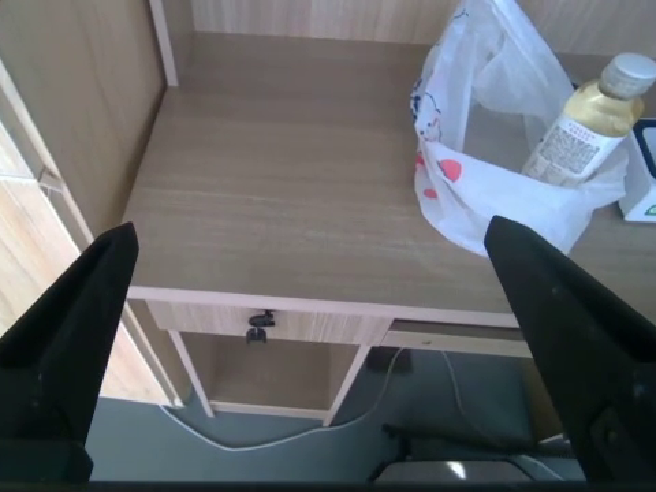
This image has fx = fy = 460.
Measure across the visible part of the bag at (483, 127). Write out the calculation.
Real size ≈ 26.0 cm
Edges: (429, 55), (572, 245)
Apparent size = √((572 - 429)² + (245 - 55)²) = 238 px
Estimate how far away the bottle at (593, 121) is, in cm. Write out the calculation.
Real size ≈ 5.9 cm
Edges: (568, 103), (621, 140)
Apparent size = √((621 - 568)² + (140 - 103)²) = 65 px
Depth = focal length × real size / apparent size = 460 × 5.9 / 65 = 41.8 cm
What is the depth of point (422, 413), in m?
1.08
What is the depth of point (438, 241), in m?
0.50
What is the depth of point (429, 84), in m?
0.51
